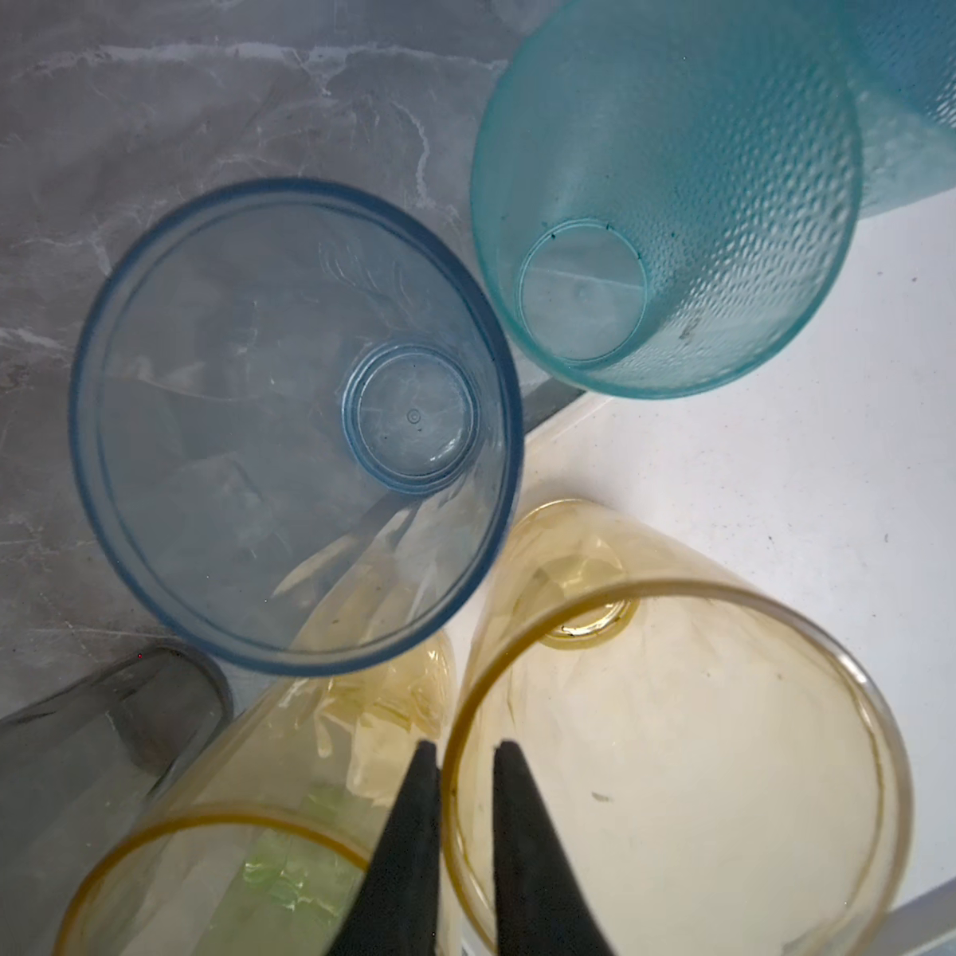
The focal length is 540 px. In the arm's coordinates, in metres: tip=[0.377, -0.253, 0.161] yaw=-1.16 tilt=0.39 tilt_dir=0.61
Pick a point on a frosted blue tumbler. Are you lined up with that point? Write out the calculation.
Frosted blue tumbler: at (352, 389)
Where the gripper would land: (466, 763)
Offset right in the picture: about -0.059 m
Offset up in the picture: about 0.072 m
Picture right, in the arm's axes = (cos(yaw), sin(yaw)) = (cos(-1.16), sin(-1.16)) = (0.399, -0.917)
Picture up, in the arm's axes = (-sin(yaw), cos(yaw)) = (0.917, 0.399)
Move = offset right * picture right + offset up * picture up = -0.059 * (0.399, -0.917) + 0.072 * (0.917, 0.399) = (0.042, 0.083) m
Target = tip + move = (0.377, -0.253) + (0.042, 0.083) = (0.419, -0.170) m
Distance to move = sqrt(0.042^2 + 0.083^2) = 0.093 m
Lined up (within 0.02 m)? 0.093 >= 0.02, so no
